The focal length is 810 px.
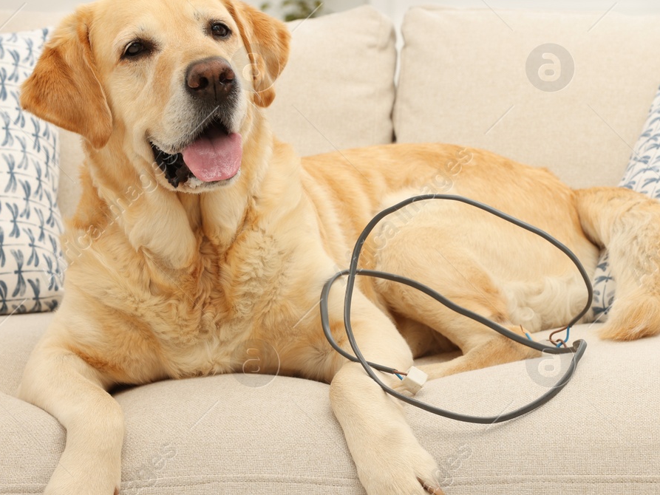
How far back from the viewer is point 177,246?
139 centimetres

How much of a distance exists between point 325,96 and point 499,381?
107 centimetres

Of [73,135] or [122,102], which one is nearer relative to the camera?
[122,102]

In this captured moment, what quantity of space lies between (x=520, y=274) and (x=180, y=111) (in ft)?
2.45

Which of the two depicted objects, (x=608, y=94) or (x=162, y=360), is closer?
(x=162, y=360)

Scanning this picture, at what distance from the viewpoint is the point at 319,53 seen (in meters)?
2.08

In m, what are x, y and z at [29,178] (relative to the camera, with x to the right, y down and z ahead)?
(-0.67, -0.16, 1.87)

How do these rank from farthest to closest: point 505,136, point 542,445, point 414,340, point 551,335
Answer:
point 505,136 → point 414,340 → point 551,335 → point 542,445

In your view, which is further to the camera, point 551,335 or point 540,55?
point 540,55

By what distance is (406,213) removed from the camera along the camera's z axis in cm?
163

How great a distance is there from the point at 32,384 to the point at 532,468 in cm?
77

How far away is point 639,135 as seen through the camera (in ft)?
6.06

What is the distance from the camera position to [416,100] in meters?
2.05

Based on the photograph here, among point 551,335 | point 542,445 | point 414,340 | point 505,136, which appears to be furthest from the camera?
point 505,136

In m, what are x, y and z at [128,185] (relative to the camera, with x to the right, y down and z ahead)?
(-0.35, -0.11, 1.44)

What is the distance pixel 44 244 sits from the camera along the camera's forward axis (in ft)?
6.04

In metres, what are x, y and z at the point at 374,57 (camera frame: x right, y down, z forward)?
(0.12, -0.50, 2.12)

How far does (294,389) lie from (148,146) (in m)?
0.48

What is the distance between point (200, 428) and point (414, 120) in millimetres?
1133

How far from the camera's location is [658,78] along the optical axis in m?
1.89

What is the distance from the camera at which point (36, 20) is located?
220cm

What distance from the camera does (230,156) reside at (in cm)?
136

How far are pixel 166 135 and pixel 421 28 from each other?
1000mm
